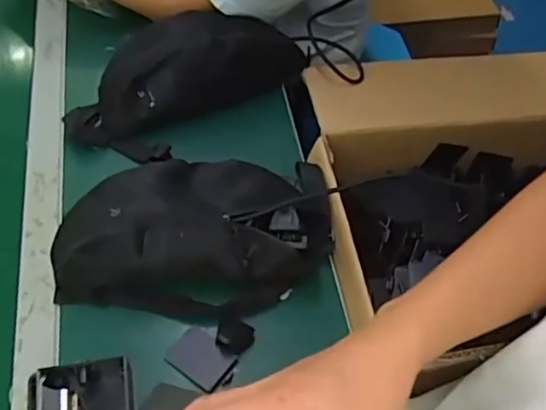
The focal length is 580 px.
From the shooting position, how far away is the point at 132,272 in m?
0.586

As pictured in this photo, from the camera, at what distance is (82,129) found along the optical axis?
0.744 metres

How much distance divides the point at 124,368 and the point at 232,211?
186 millimetres

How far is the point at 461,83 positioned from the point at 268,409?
0.658 m

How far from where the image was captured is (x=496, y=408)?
0.365 meters

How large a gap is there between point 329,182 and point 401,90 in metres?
0.202

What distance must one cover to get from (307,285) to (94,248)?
227mm

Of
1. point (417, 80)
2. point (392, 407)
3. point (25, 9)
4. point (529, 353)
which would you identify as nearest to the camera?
point (392, 407)

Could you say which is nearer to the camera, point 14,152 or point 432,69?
point 432,69

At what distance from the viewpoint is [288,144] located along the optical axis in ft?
2.622

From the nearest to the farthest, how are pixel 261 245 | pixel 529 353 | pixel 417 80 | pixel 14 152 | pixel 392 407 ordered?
pixel 392 407
pixel 529 353
pixel 261 245
pixel 417 80
pixel 14 152

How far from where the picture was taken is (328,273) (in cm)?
64.1

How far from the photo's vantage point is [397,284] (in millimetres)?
651

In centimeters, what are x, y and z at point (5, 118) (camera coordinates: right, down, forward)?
(-41.8, -13.6, 92.1)

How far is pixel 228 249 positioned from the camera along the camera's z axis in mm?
589

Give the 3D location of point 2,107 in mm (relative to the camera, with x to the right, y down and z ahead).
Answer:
(-420, -151, 918)

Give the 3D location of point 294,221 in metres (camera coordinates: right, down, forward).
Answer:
(0.022, 0.017, 0.590)

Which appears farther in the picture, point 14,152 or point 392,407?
point 14,152

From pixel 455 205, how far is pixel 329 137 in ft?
0.618

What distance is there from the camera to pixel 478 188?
78.9cm

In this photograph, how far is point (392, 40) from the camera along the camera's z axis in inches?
53.88

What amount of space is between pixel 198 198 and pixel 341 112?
28.6 cm

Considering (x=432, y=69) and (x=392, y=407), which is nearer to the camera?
(x=392, y=407)
